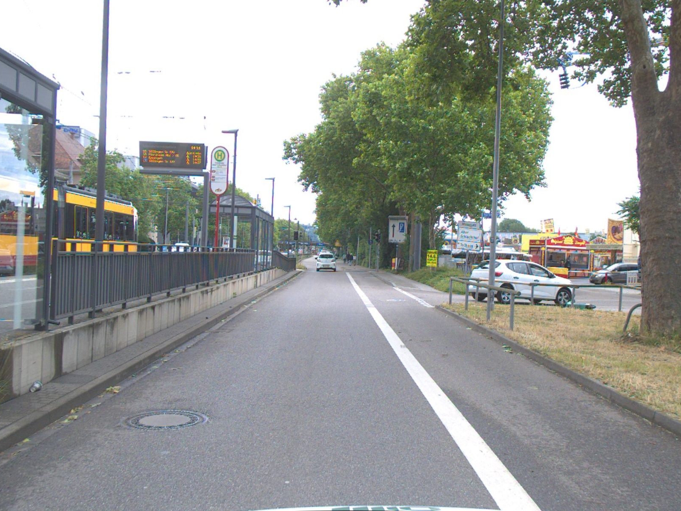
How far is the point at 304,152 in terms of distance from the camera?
55.6 m

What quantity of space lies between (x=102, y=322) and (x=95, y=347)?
0.37 metres

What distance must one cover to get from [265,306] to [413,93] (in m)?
7.00

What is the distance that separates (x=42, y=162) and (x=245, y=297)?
1445 centimetres

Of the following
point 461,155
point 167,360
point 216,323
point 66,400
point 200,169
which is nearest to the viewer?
point 66,400

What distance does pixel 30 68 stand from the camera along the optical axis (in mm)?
6994

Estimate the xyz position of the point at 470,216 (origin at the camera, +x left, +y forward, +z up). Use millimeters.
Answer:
(-6977, 36717, 2006)

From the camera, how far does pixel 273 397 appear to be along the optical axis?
7.36 metres

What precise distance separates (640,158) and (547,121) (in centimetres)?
3984

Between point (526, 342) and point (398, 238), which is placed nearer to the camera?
point (526, 342)

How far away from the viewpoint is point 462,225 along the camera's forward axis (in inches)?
1389

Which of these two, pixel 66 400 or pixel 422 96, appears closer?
pixel 66 400

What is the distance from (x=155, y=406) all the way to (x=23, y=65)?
11.2 ft

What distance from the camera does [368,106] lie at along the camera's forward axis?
3876cm

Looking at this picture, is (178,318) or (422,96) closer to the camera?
(178,318)

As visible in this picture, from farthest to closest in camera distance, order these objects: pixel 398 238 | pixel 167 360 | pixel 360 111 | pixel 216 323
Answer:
pixel 398 238 → pixel 360 111 → pixel 216 323 → pixel 167 360

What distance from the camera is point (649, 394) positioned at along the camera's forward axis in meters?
7.12

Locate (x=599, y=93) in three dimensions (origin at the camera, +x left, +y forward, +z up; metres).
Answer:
(-7.44, 19.56, 4.40)

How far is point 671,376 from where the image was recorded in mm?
8420

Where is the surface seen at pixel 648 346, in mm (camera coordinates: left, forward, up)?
(-5079, 11285, -1436)

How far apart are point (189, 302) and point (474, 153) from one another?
23220 mm

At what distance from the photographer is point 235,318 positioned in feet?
53.4

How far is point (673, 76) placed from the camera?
1254cm
